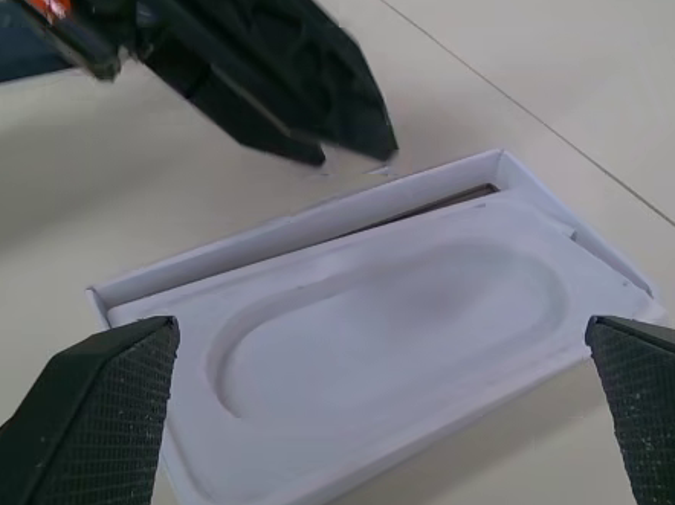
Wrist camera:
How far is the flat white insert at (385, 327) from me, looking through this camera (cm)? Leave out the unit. 20.4
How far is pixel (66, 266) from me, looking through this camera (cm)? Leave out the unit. 21.0
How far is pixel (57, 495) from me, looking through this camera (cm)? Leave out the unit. 5.8
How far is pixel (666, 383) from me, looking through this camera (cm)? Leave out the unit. 7.8
